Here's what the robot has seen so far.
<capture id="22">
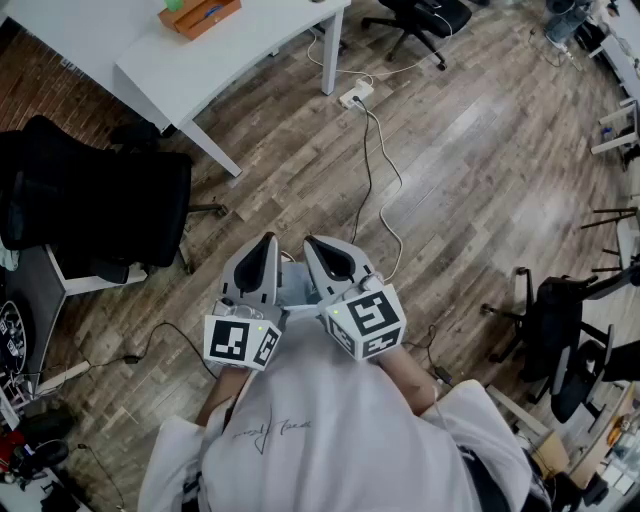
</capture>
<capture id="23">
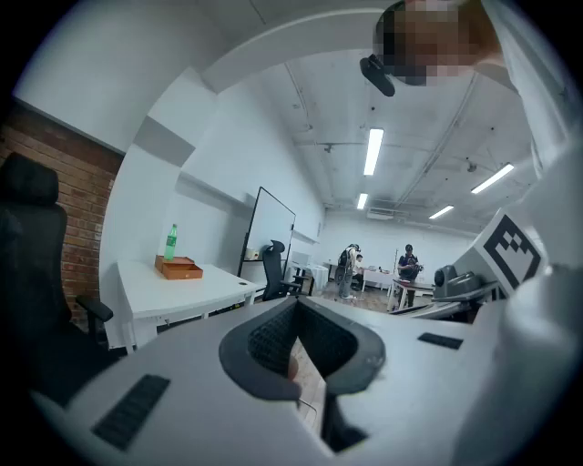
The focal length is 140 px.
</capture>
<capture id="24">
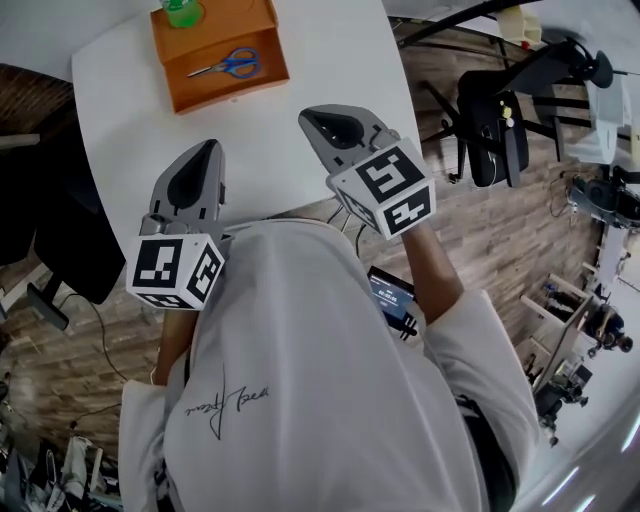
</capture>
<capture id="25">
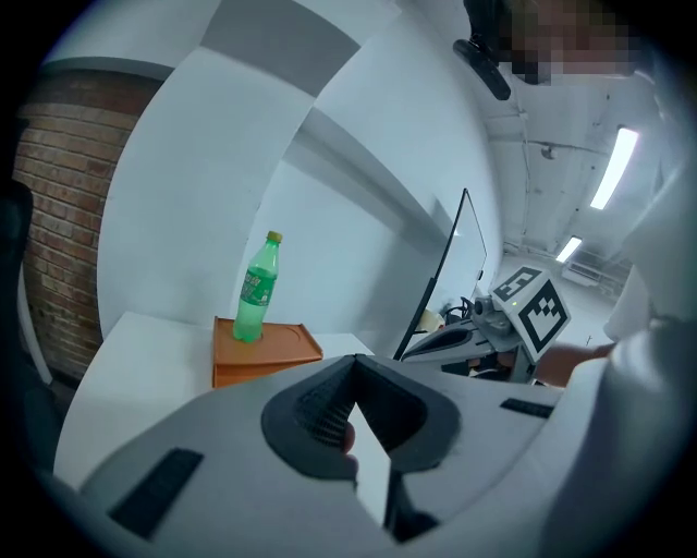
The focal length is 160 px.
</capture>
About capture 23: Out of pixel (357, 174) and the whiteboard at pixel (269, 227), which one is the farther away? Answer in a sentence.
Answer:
Pixel (357, 174) is farther.
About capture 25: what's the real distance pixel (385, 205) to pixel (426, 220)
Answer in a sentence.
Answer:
The distance is about 1.0 ft.
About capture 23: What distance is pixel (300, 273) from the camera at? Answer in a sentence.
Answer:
Pixel (300, 273) sits about 11.1 ft away.
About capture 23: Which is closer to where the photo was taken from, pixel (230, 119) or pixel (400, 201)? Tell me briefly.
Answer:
Pixel (230, 119), it seems.
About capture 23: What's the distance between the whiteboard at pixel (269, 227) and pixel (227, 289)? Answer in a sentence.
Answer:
I'd say 3.9 ft.
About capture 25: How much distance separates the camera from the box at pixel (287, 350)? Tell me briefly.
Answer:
Estimated at 1.1 ft.
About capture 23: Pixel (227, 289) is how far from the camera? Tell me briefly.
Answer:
Approximately 2.5 ft.
